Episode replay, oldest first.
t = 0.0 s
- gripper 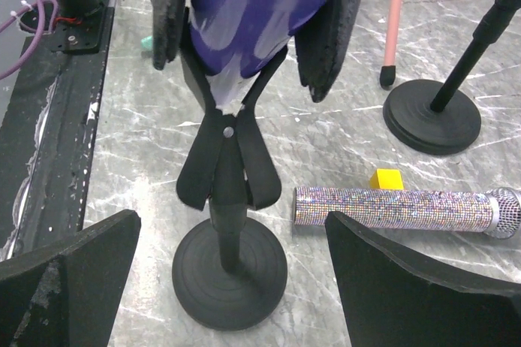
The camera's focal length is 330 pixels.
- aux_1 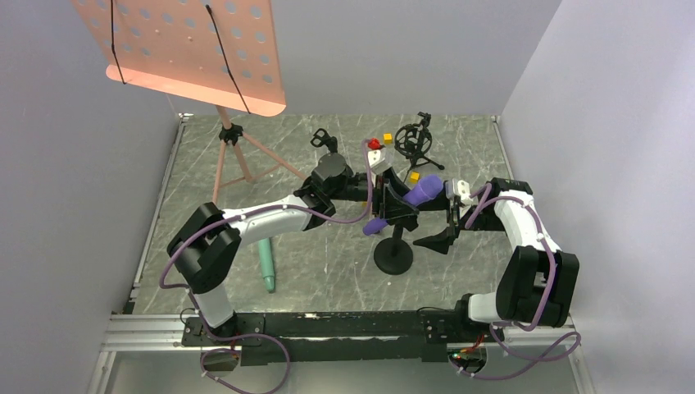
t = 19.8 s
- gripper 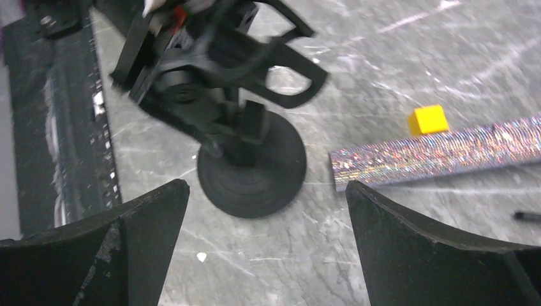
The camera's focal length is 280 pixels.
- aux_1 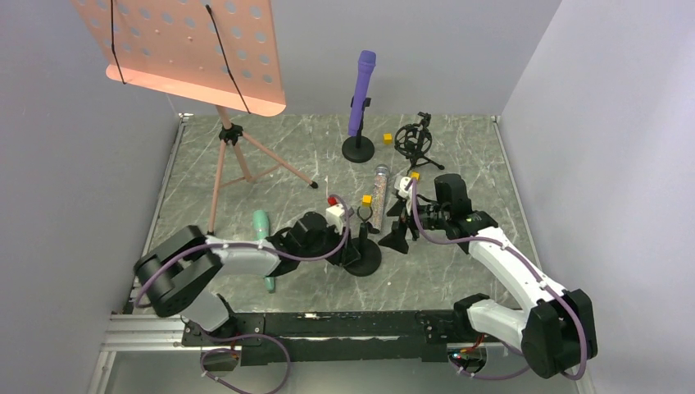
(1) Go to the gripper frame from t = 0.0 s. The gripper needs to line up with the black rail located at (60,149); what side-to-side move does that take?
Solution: Left: 8.5 inches.
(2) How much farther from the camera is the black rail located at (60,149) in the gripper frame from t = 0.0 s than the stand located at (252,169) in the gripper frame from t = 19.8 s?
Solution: 4.4 inches.
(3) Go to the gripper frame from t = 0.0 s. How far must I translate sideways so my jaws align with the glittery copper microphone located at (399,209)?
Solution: Right: 6.1 inches.
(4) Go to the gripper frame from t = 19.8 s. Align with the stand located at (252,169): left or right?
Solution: Left.
